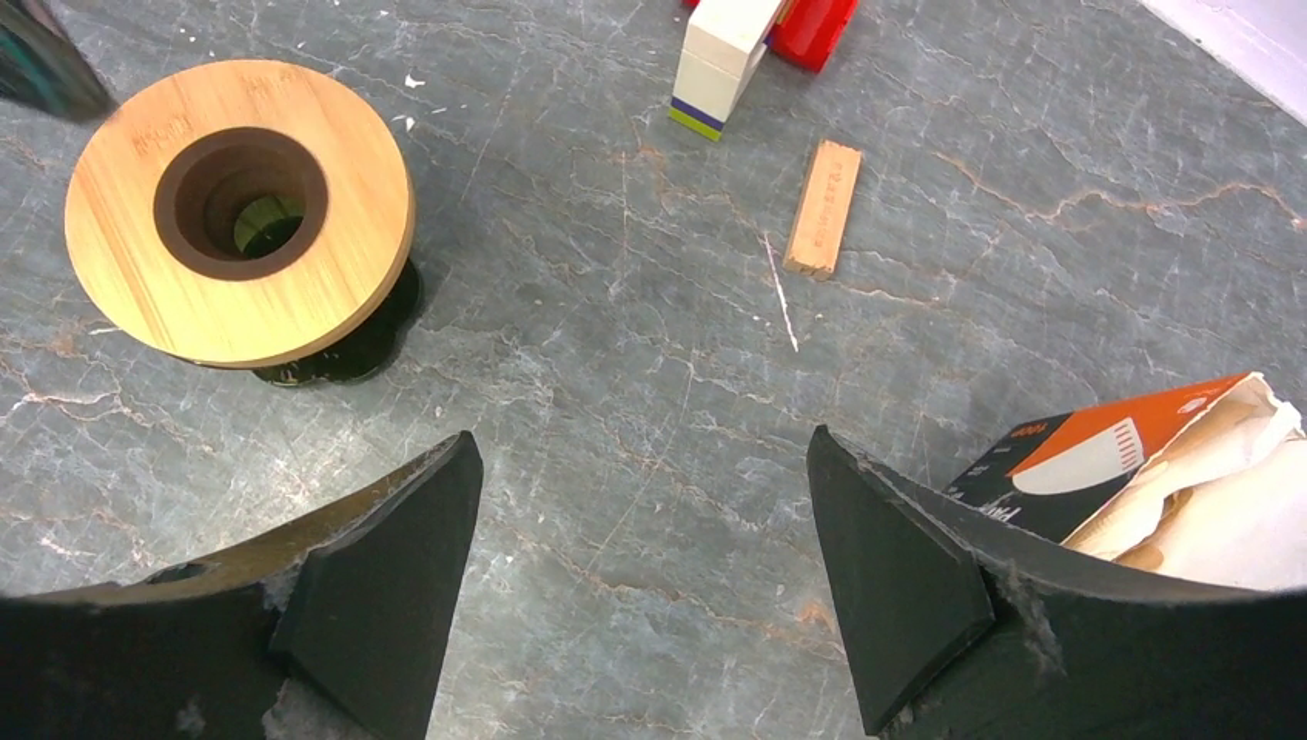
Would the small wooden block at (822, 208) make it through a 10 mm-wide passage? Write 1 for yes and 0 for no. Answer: 0
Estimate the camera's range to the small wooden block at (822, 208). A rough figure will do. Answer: 357 mm
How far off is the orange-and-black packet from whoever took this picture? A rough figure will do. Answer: 270 mm
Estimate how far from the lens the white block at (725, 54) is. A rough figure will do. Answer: 307 mm
